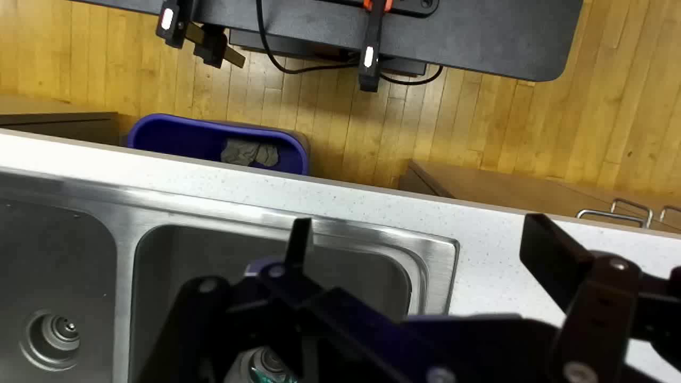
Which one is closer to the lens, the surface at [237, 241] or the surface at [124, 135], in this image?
The closer one is the surface at [237, 241].
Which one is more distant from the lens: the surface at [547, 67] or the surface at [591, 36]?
The surface at [591, 36], it's more distant.
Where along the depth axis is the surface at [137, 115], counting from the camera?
4.3 ft from the camera.
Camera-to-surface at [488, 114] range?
4.3 ft or so.
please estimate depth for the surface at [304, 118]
Somewhere near 4.3 ft.
